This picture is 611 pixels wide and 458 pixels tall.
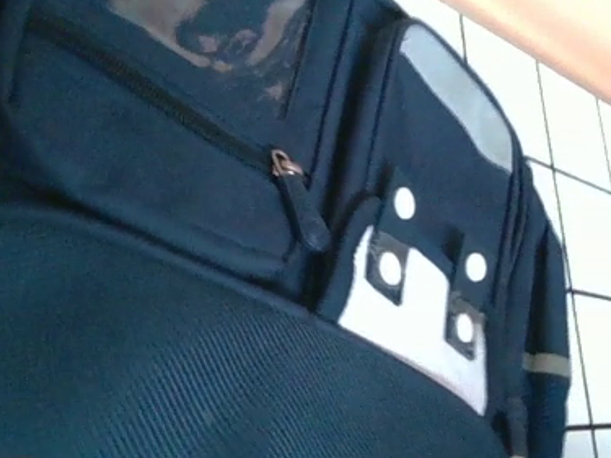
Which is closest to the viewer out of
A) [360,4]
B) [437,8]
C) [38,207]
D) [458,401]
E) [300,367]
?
[38,207]

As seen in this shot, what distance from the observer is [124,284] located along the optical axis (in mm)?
185

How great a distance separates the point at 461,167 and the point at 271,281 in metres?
0.144

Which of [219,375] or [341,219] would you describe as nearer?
[219,375]

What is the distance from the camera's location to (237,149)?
9.24 inches

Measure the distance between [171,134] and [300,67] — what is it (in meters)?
0.075

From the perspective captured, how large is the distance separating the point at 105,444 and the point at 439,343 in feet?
0.500

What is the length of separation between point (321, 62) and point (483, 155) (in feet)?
0.368

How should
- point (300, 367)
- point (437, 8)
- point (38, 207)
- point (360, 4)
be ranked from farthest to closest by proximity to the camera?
1. point (437, 8)
2. point (360, 4)
3. point (300, 367)
4. point (38, 207)

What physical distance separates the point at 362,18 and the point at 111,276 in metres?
0.195

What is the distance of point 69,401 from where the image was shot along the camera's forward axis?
16.5 cm

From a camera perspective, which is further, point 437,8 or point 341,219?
point 437,8

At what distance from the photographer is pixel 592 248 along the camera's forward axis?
1.687ft

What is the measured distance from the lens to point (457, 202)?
1.026ft

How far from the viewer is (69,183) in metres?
0.194

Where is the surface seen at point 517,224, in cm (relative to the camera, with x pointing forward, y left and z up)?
(33.6, -11.2, 0.3)

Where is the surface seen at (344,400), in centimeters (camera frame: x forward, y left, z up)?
(21.6, -1.3, -5.8)

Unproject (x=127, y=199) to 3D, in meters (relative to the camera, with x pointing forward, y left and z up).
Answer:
(0.203, 0.055, 0.009)

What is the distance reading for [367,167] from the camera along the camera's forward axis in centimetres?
27.0

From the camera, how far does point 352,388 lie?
220 millimetres

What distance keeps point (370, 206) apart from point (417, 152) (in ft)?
0.189

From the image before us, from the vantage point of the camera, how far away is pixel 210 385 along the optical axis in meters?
0.189

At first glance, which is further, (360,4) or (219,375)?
(360,4)
